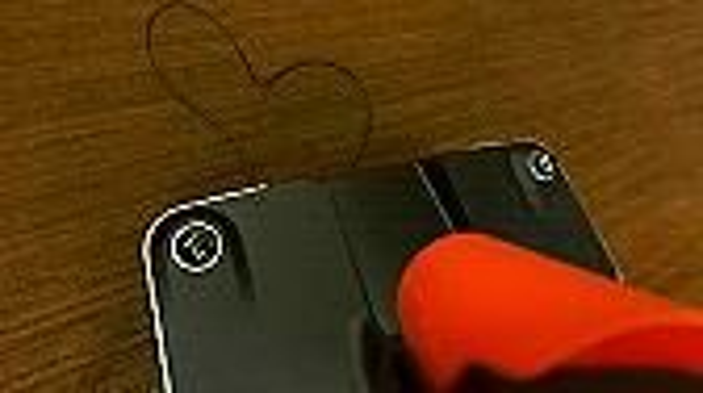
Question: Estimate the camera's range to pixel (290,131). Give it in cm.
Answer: 83.0 cm, roughly.

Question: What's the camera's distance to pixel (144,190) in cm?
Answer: The camera is 71.6 cm from pixel (144,190).

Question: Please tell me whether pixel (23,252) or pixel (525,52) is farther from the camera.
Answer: Pixel (525,52), I'd say.

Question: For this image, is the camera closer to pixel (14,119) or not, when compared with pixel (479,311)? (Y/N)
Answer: N

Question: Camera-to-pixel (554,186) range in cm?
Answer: 63.6 cm from the camera.

